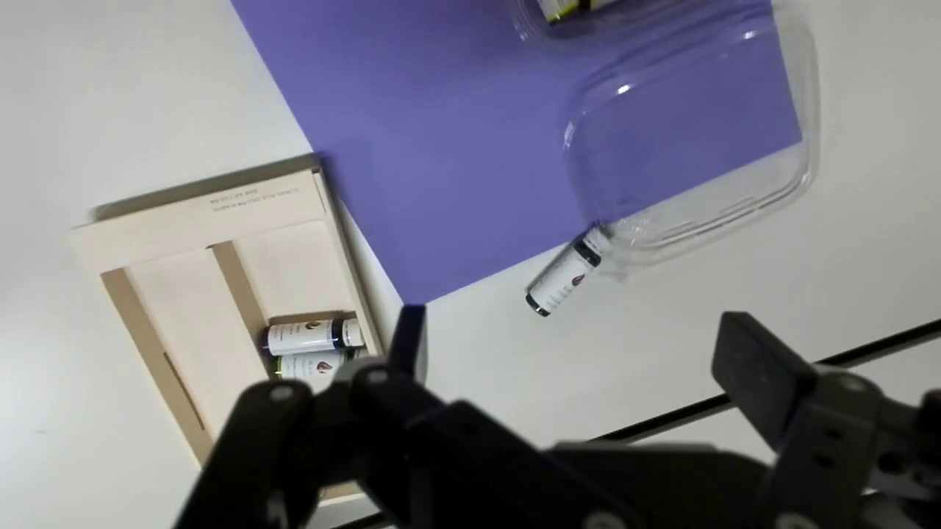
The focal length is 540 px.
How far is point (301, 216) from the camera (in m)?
0.380
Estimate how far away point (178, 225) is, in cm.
38.0
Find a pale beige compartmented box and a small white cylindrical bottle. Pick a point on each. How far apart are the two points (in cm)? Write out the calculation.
Pale beige compartmented box: pixel (199, 221), depth: about 37.9 cm
Small white cylindrical bottle: pixel (562, 281), depth: about 41.2 cm
Gap across the image: about 26.4 cm
Depth gap = 41.2 - 37.9 = 3.3 cm
Straight-line distance = sqrt(gap across the image^2 + depth gap^2) = sqrt(26.4^2 + 3.3^2) = 26.6 cm
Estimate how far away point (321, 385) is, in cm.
44.0
